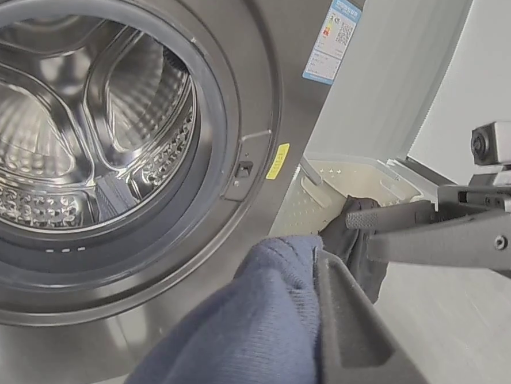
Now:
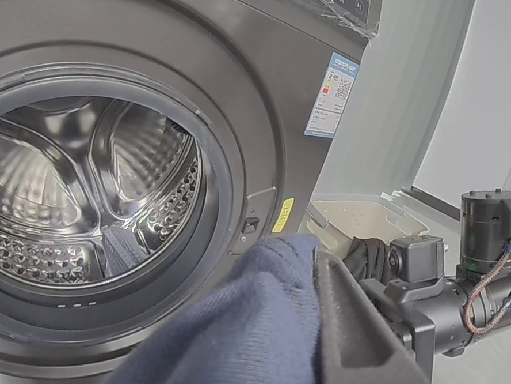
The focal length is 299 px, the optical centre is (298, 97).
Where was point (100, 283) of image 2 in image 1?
[90, 228]
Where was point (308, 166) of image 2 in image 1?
[304, 111]
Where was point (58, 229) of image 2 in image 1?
[52, 179]
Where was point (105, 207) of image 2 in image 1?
[99, 157]
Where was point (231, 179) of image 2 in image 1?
[225, 117]
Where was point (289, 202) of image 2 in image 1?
[284, 147]
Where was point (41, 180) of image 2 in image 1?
[35, 131]
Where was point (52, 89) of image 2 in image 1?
[45, 6]
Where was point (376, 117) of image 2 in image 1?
[375, 83]
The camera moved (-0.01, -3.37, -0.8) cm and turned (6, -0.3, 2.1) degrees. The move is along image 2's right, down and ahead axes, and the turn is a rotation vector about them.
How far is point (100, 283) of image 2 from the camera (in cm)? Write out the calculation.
In image 1: (90, 228)
Lens distortion: too large to triangulate
Depth by eye ~ 31.5 cm
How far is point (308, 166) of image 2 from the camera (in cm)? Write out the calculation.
In image 1: (304, 111)
Lens distortion: small
Without the rotation = (304, 111) rotated by (-6, 0.3, -2.1) degrees = (307, 142)
Parallax in y = 142 - 166 = -24 px
Pixels from centre = 142 - 97 = 45 px
Depth = (focal length * move down - pixels from centre * move ahead) / parallax = (299 * (-3.37) - 45 * (-0.8)) / (-24) = (-1007.63 - (-36)) / (-24) = -971.63 / (-24) = 40.5 cm
